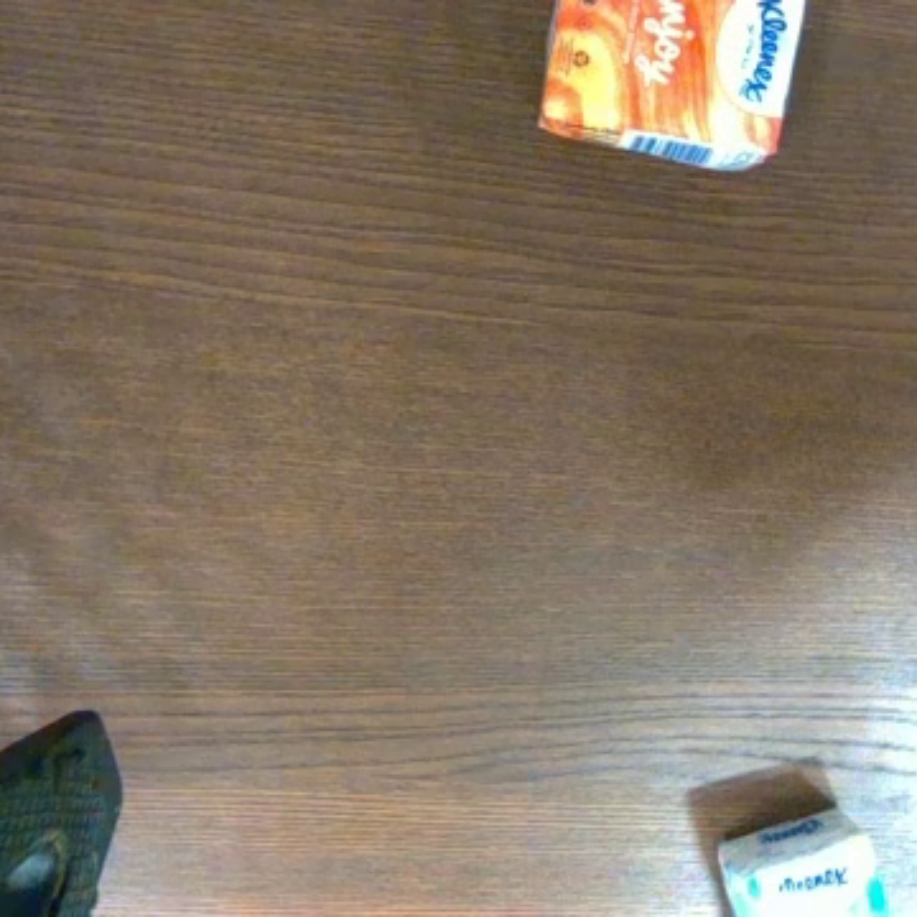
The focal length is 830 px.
forward gap from the gripper tips along the approach axis to the orange pack (cm) = 20.5
the orange pack lateral side vs the fingertips = right
Vertical gripper aim correction toward the orange pack (wrist cam) = up
